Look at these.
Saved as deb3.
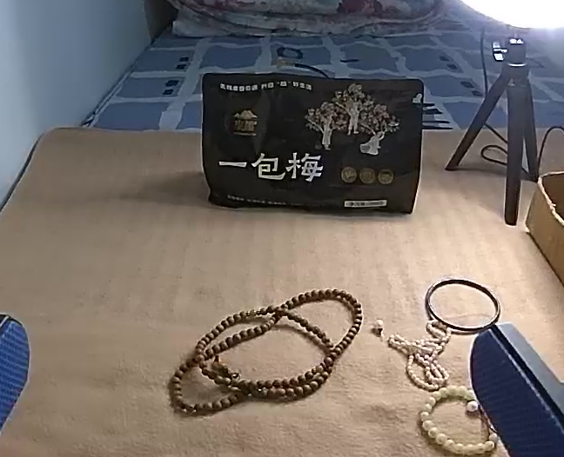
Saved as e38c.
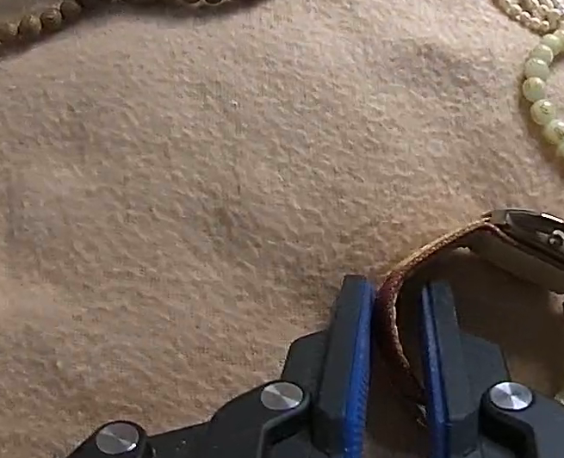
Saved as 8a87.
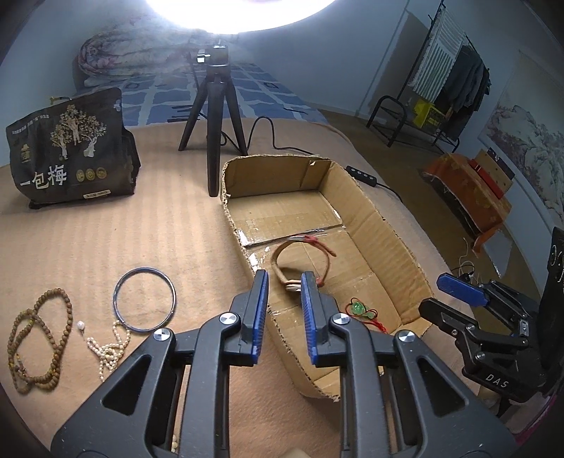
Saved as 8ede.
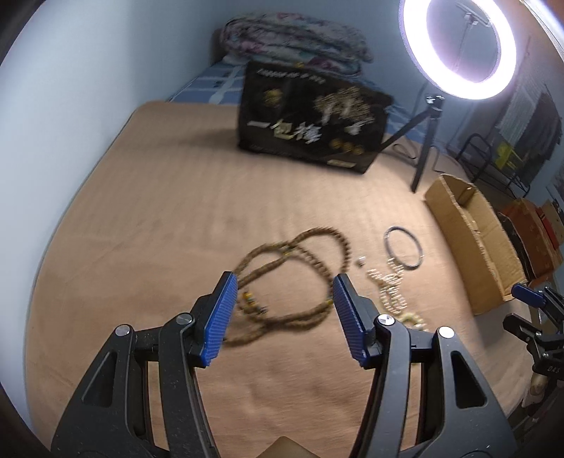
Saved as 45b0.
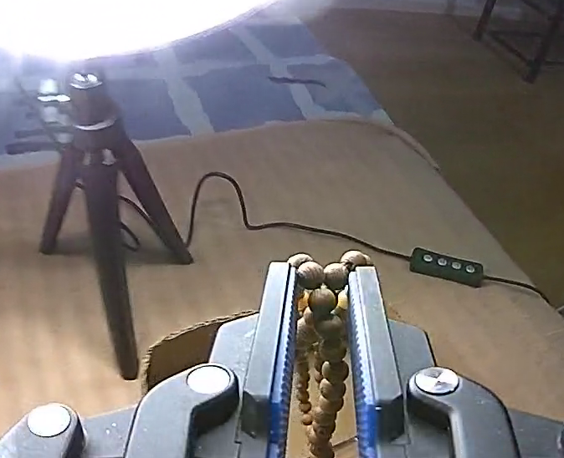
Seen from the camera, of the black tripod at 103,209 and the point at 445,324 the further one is the point at 445,324.
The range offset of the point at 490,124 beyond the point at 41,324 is 101.0 cm.
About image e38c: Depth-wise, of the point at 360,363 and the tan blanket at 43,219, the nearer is the point at 360,363.
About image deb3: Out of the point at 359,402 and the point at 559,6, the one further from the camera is the point at 559,6.
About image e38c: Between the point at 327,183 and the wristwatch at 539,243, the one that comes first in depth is the wristwatch at 539,243.
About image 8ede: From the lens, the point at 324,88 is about 26.8 cm away.
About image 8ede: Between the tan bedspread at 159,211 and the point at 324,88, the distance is 28.1 cm.
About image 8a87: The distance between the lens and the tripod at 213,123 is 24.9 cm.
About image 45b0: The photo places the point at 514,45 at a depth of 180.2 cm.
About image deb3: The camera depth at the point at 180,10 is 121.3 cm.
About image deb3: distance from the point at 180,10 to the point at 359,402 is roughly 110.4 cm
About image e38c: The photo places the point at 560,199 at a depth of 13.7 cm.
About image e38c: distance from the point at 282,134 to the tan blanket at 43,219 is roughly 6.3 cm
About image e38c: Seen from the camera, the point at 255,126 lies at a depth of 13.2 cm.
